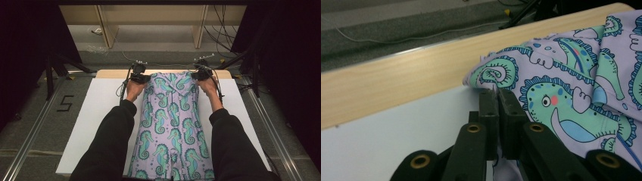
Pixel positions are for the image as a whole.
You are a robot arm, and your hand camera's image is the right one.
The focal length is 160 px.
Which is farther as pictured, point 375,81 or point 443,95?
point 375,81

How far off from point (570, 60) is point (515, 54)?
0.06m

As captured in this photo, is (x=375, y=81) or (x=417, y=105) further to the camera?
(x=375, y=81)

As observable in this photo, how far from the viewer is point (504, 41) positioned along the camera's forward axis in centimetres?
28.8

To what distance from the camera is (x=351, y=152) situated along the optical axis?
15.5cm

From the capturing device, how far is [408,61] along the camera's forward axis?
0.25 metres

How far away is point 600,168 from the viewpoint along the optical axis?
52mm

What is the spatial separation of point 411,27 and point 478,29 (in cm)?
51.0

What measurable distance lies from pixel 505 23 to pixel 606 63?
52.47 inches

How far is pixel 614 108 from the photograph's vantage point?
140 millimetres

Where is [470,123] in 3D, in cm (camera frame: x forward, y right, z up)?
(7.4, -0.5, -1.5)

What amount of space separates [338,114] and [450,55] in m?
0.16

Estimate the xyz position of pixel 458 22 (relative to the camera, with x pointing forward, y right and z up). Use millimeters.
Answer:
(1327, -186, 558)

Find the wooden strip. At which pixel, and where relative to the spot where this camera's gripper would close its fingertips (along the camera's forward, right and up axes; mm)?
(397, 79), offset (114, -127, 23)

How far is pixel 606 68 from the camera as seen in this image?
0.527ft

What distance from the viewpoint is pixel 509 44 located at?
285 mm

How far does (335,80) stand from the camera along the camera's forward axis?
21.8 cm

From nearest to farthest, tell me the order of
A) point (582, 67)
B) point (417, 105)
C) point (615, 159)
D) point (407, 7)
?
point (615, 159)
point (582, 67)
point (417, 105)
point (407, 7)
